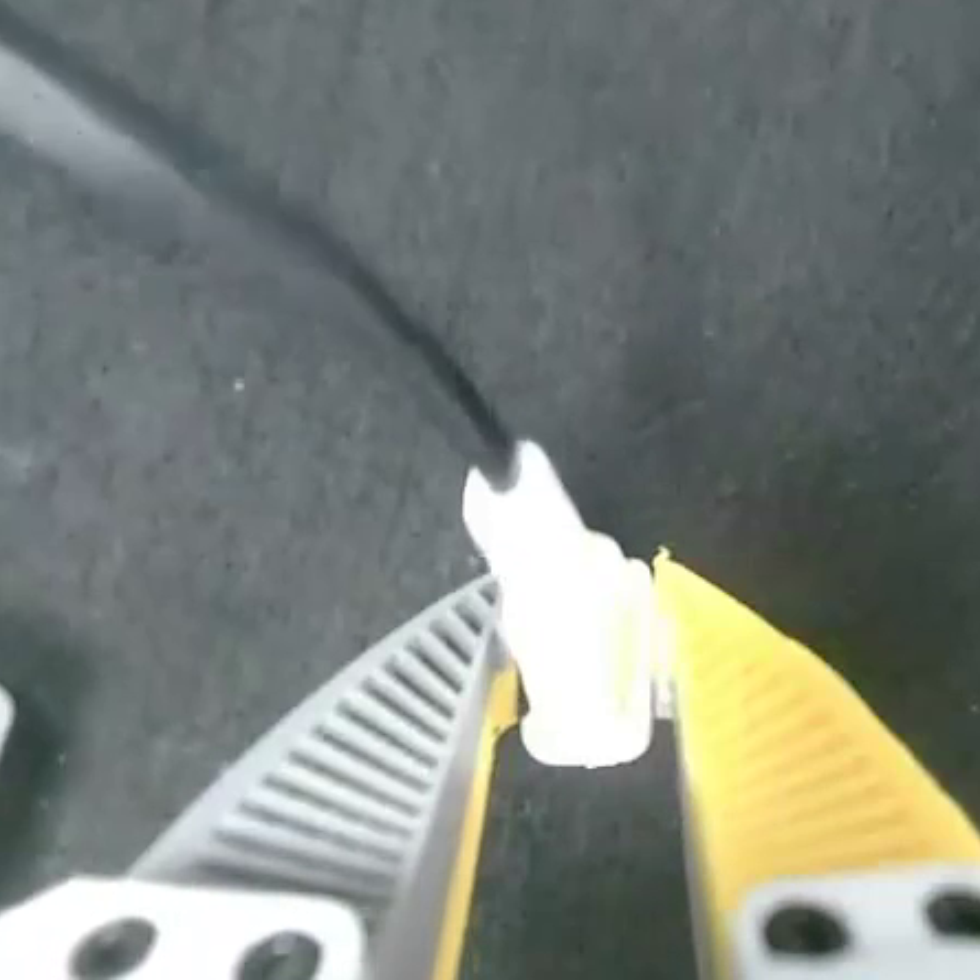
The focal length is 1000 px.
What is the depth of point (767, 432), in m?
0.111
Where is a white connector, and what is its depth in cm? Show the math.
Location: (575, 600)
Edge pixels: (501, 621), (650, 582)
Apparent size = sqrt((650 - 501)^2 + (621 - 582)^2) = 154 px
Physical size: about 1.8 cm
Depth = focal length * physical size / apparent size = 1000 * 1.8 / 154 = 11.7 cm
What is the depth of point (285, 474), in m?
0.109
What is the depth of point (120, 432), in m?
0.106
